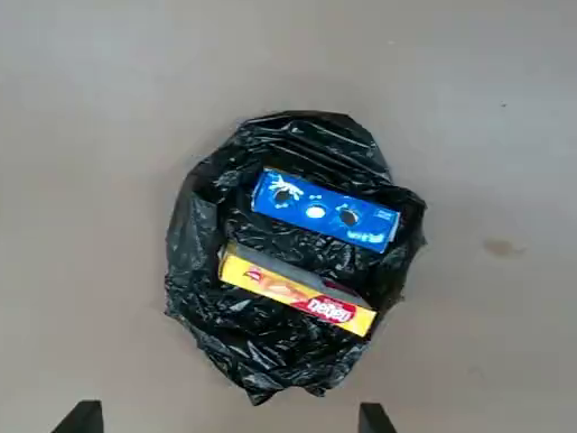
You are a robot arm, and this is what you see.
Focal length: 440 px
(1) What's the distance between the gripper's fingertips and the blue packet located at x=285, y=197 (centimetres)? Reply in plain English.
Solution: From the fingertips, the distance to the blue packet located at x=285, y=197 comes to 38.4 centimetres.
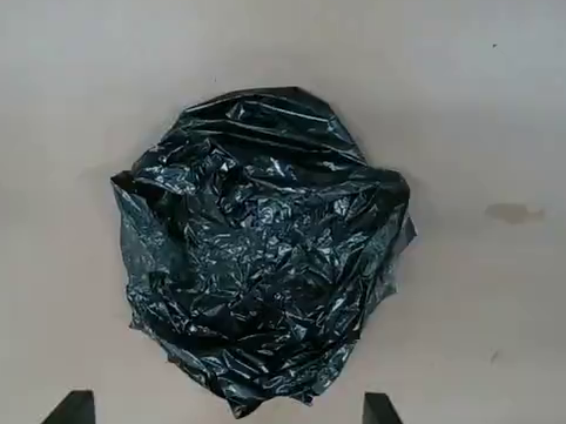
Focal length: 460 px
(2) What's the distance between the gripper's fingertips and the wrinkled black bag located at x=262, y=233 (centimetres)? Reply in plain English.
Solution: From the fingertips, the distance to the wrinkled black bag located at x=262, y=233 comes to 39.9 centimetres.
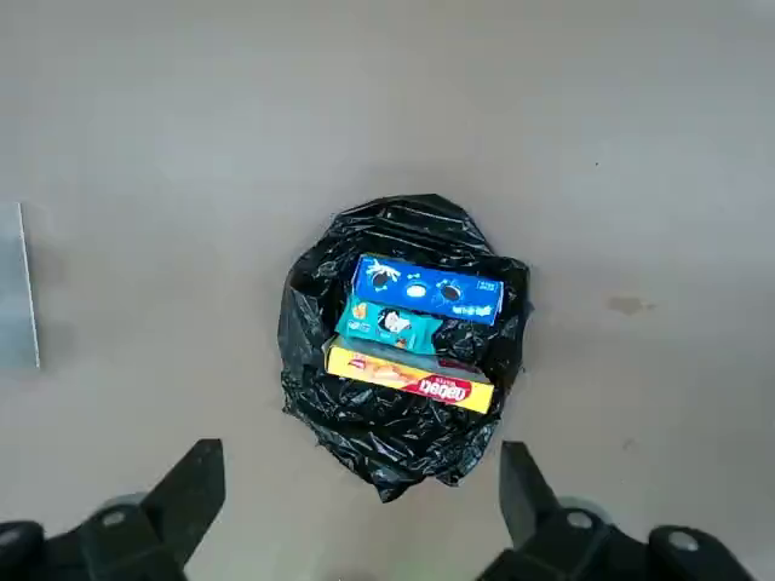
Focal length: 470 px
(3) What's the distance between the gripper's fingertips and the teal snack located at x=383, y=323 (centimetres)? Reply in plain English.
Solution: From the fingertips, the distance to the teal snack located at x=383, y=323 comes to 43.3 centimetres.
